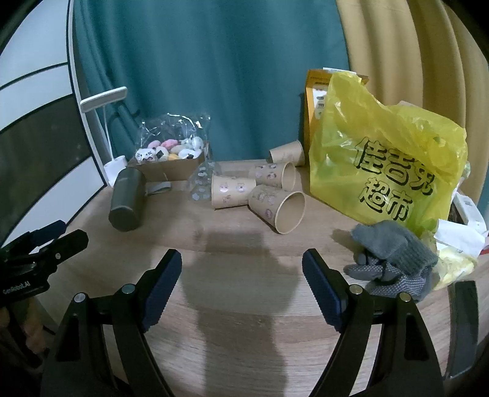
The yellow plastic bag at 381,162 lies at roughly 0.255 metres from the camera.
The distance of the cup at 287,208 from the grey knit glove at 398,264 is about 0.210 metres.
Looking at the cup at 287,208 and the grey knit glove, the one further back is the cup.
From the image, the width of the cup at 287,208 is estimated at 0.059 metres.
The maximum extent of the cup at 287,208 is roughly 0.100 metres.
